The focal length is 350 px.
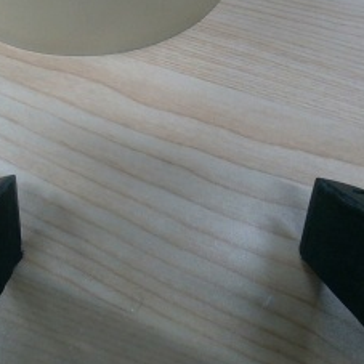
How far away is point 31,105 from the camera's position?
0.12 meters

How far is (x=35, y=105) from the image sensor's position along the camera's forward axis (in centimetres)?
11.9

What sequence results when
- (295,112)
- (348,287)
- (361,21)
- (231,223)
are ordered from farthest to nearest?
(361,21) > (295,112) > (231,223) > (348,287)

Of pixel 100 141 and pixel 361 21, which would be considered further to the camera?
pixel 361 21

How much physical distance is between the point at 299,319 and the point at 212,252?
2.8cm

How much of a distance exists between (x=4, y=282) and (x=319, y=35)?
5.84 inches

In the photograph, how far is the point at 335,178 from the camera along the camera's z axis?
0.12 metres

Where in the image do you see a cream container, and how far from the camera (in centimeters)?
[87,17], 11.9 centimeters

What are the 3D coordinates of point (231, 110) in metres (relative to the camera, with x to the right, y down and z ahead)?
(0.017, -0.026, 0.129)

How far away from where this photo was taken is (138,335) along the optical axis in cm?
9.1

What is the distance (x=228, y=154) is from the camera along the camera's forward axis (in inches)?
4.74

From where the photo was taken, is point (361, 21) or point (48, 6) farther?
point (361, 21)

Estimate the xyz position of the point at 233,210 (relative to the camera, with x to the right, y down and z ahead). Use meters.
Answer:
(0.015, 0.009, 0.111)

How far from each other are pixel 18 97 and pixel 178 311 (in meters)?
0.09

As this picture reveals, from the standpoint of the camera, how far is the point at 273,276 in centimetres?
10.4

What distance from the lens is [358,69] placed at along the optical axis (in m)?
0.14

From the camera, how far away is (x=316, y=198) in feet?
0.30

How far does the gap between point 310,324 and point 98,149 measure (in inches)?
3.16
